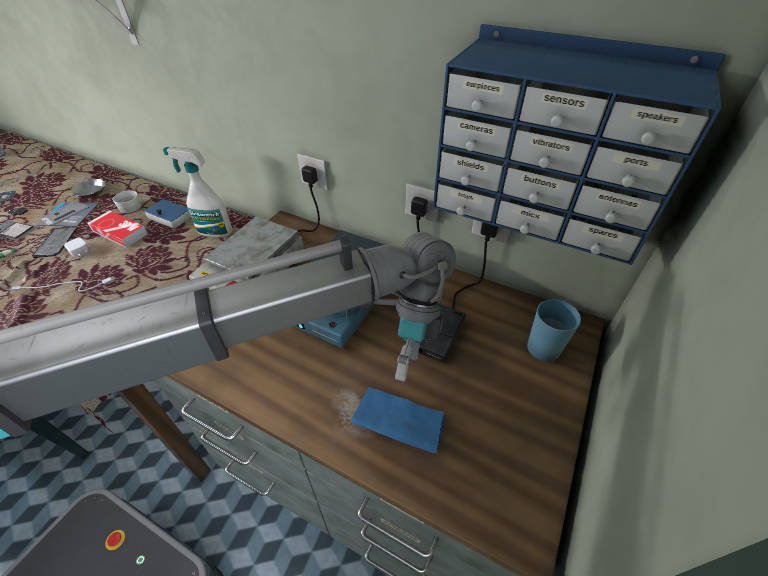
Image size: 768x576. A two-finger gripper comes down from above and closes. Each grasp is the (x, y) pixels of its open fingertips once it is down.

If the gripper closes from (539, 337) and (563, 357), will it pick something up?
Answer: No

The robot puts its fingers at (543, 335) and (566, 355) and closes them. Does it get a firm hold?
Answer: No

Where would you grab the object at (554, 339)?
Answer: [[529, 328], [574, 340]]

